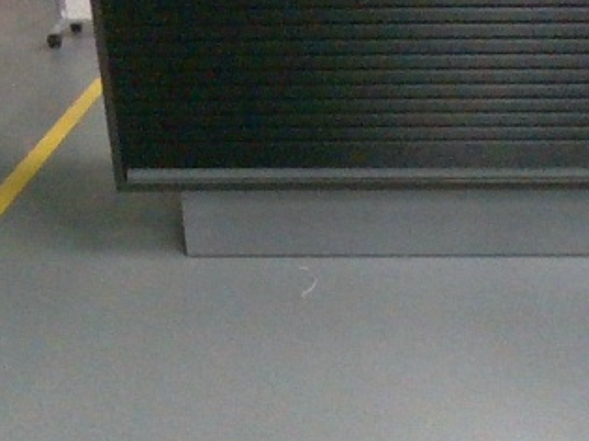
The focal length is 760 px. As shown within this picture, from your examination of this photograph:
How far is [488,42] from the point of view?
1.167 metres

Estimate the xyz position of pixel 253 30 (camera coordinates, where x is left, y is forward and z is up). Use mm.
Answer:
(60, 1154, 279)

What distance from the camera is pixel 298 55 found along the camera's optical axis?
3.808 feet

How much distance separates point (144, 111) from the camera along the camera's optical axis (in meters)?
1.203

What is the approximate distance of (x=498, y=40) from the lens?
1166 millimetres

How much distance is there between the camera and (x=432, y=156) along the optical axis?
3.991ft

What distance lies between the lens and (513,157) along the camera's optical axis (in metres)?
1.219

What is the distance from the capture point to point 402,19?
1156 mm

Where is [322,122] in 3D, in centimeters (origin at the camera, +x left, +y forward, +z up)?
(-4.4, 118.4, 14.9)

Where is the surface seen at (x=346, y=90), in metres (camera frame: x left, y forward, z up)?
(-0.080, 1.167, 0.194)

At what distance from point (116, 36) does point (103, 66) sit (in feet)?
0.161

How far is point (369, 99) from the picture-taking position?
3.863ft

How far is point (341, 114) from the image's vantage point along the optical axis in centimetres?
118.2
